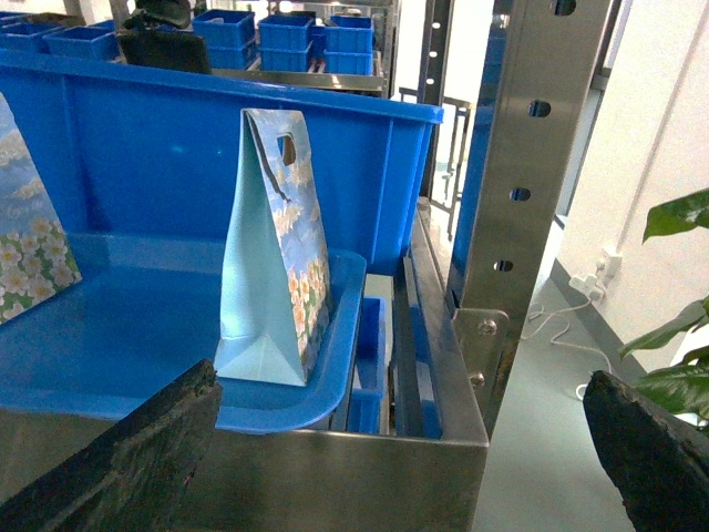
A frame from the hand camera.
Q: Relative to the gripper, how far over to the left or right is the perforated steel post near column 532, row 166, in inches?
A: 3 in to the right
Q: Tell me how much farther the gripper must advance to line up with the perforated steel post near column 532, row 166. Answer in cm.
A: 18 cm
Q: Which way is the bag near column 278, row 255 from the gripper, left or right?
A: left
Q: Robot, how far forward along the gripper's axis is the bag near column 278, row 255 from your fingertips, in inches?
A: 5 in
